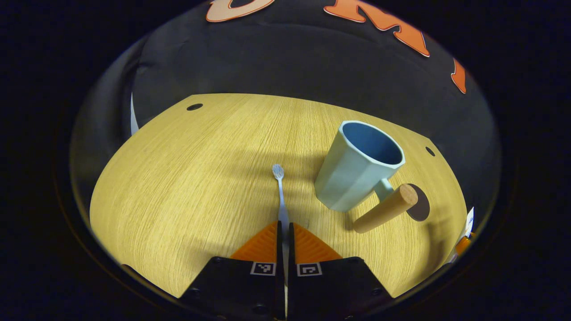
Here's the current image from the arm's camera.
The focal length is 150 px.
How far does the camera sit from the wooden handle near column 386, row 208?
9.9 centimeters, roughly.
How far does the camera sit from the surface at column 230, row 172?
20.6 centimeters, roughly.
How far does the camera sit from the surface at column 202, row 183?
18.7 centimeters, roughly.
